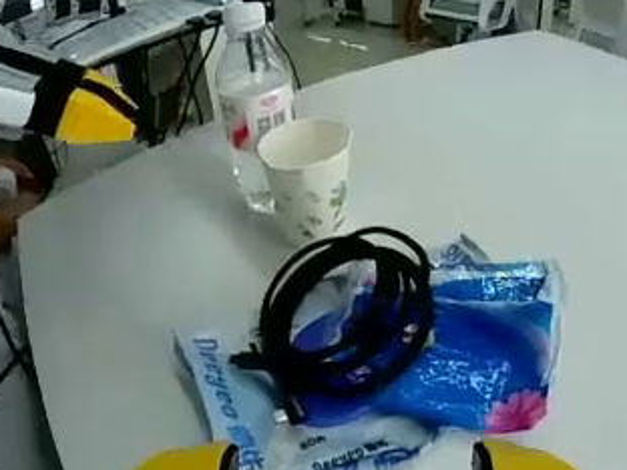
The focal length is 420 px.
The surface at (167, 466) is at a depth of 86 millimeters.
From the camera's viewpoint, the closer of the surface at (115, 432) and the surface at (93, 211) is the surface at (115, 432).
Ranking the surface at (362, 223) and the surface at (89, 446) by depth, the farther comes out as the surface at (362, 223).
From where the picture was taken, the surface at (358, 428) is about 211 millimeters away.
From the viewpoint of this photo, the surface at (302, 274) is 274 millimeters away.
